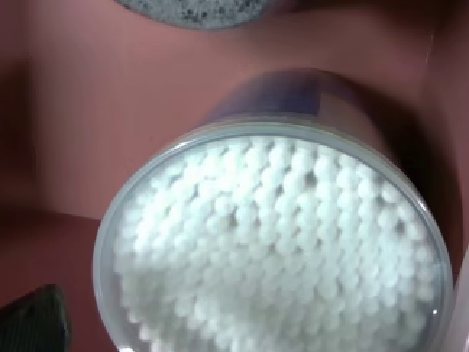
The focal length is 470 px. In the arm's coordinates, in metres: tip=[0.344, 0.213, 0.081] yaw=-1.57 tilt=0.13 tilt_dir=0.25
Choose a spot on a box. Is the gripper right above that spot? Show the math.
Box: pixel (25, 89)
Where the gripper would land: (306, 282)
Gap right in the image ~ -0.111 m
Gap up in the image ~ 0.025 m
Image right, in the arm's axes = (cos(yaw), sin(yaw)) = (cos(-1.57), sin(-1.57)) = (0.001, -1.000)
Image up, in the arm's axes = (-sin(yaw), cos(yaw)) = (1.000, 0.001)
Move = gap right * image right + gap up * image up = -0.111 * (0.001, -1.000) + 0.025 * (1.000, 0.001) = (0.025, 0.111) m
Target = tip + move = (0.344, 0.213) + (0.025, 0.111) = (0.369, 0.324) m
Distance to move = sqrt(0.025**2 + 0.111**2) = 0.114 m
Lined up (within 0.02 m)? 0.114 >= 0.02, so no
